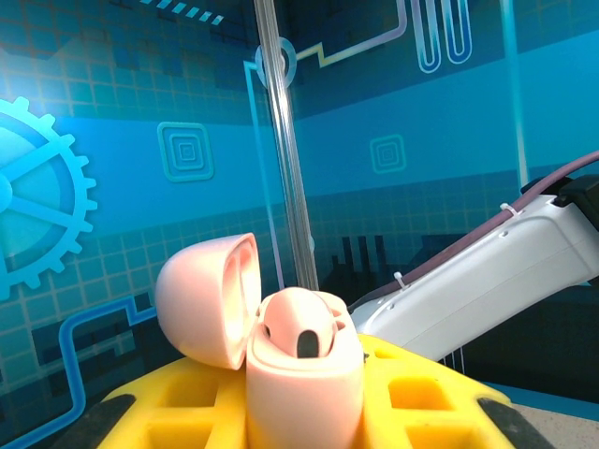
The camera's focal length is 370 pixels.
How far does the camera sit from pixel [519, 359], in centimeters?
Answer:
67.7 cm
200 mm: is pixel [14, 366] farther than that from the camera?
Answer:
yes
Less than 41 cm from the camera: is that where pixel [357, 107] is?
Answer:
no
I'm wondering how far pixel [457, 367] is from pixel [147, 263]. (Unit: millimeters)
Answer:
651 mm
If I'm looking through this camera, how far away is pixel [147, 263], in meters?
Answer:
0.642 m
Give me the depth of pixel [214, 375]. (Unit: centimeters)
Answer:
6.9 cm
